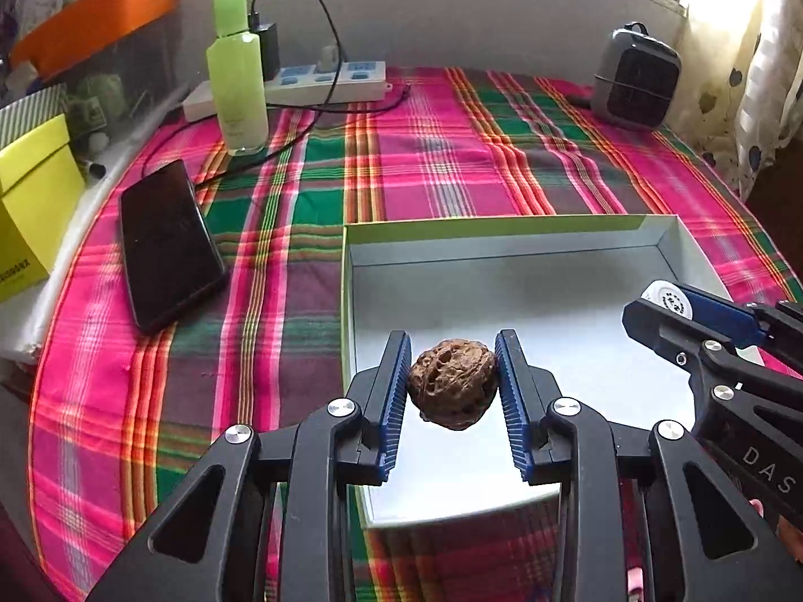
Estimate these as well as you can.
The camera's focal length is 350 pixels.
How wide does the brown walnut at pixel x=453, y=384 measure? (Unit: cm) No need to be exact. About 3 centimetres.
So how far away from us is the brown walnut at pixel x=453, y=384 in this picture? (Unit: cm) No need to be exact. About 9 centimetres.
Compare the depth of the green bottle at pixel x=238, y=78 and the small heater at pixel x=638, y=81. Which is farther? The small heater.
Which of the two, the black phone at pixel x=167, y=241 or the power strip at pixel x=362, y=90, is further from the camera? The power strip.
